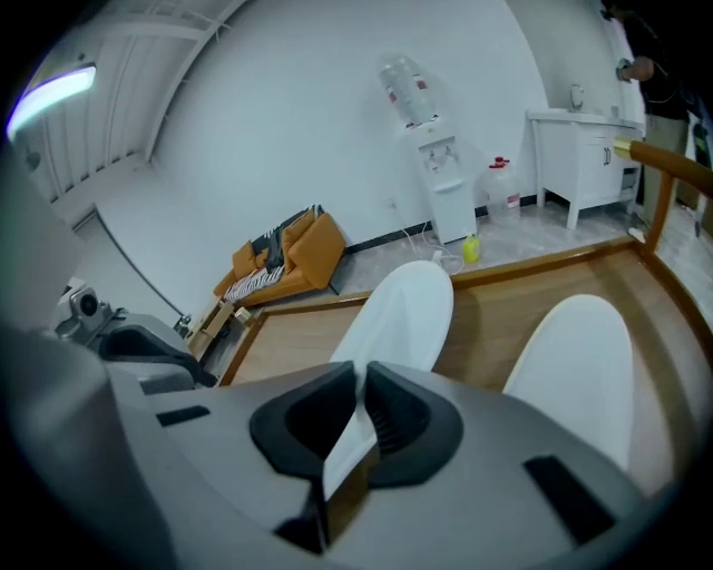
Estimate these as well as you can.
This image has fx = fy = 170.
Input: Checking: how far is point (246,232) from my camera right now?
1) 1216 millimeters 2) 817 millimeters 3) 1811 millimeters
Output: 3
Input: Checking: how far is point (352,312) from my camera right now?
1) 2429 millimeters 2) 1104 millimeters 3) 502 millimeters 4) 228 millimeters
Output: 4
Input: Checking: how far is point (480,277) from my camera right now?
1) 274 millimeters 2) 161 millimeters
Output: 2
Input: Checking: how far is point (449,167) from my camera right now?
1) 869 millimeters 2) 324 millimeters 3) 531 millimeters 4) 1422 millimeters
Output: 1
